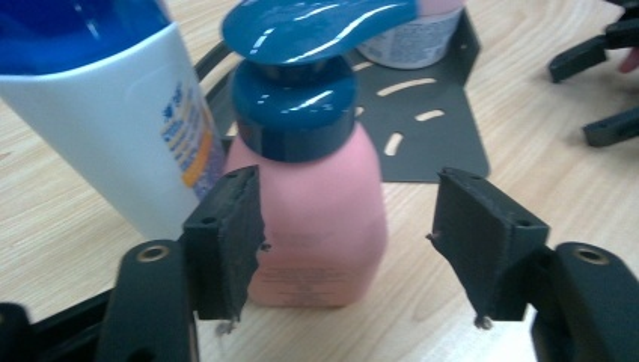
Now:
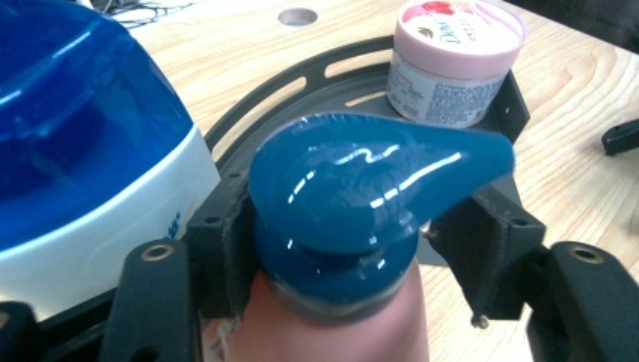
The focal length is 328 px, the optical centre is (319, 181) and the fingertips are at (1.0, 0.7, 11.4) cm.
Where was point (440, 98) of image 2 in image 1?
[401, 37]
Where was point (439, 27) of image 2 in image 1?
out of view
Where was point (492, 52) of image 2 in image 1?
out of view
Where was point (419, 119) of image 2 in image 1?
[384, 60]
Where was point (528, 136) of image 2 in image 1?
[483, 70]
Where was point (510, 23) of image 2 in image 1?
out of view
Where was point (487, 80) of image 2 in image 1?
[442, 16]
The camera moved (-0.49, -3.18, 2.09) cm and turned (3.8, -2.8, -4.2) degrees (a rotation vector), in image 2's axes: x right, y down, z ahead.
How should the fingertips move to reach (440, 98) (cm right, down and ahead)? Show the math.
Same point in image 1: (401, 37)
Lens distortion: small
Without the rotation = (401, 37) rotated by (-3.8, 2.8, 4.2) degrees = (425, 67)
Parallax in y = 67 − 98 = -31 px
Pixels from centre = 67 − 181 = -114 px
Depth = (focal length × move down − pixels from centre × move ahead) ÷ parallax = (328 × (-3.18) − (-114) × 2.09) ÷ (-31) = (-1043.04 − (-238.26)) ÷ (-31) = -804.78 ÷ (-31) = 26.0 cm
Right of the camera = (x − centre x) × depth ÷ focal length = (440 − 319) × 26.0 ÷ 328 = 9.6 cm
Down from the camera = (y − centre y) × depth ÷ focal length = (98 − 181) × 26.0 ÷ 328 = -6.6 cm
From the fingertips = (right, down, depth) − fingertips = (9.6, -6.6, 26.0) − (1.0, 0.7, 11.4) = (8.6, -7.3, 14.6) cm
Between the fingers? no
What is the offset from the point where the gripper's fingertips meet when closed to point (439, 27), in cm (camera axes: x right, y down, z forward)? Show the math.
Same point in image 1: out of view, so can't triangulate
Estimated depth ≈ 24.4 cm
Right of the camera = (x − centre x) × depth ÷ focal length = (439 − 319) × 24.4 ÷ 328 = 8.9 cm
Down from the camera = (y − centre y) × depth ÷ focal length = (27 − 181) × 24.4 ÷ 328 = -11.5 cm
From the fingertips = (right, down, depth) − fingertips = (8.9, -11.5, 24.4) − (1.0, 0.7, 11.4) = (7.9, -12.2, 13.0) cm
Between the fingers? no
